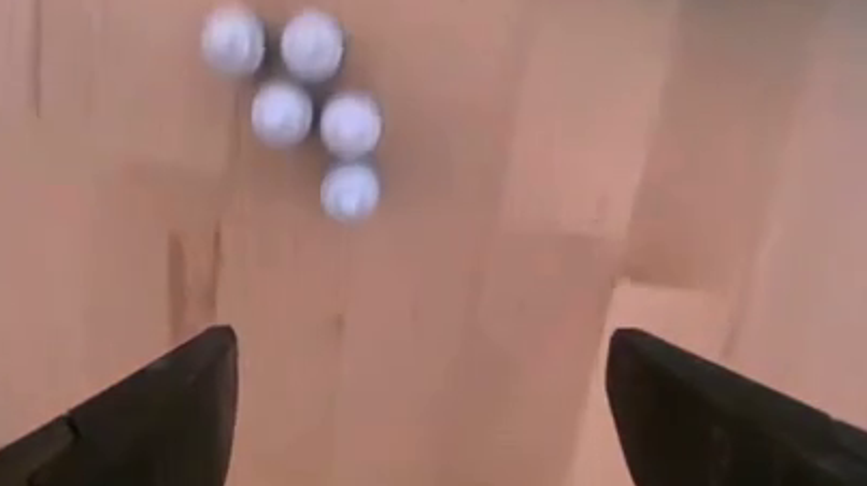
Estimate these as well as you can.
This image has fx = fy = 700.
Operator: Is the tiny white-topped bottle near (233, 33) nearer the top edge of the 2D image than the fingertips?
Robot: yep
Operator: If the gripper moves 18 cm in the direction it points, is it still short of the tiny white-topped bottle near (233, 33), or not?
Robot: nope
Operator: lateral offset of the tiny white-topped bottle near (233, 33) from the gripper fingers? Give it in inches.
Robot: left by 1.7 in
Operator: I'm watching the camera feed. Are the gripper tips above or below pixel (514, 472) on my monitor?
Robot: above
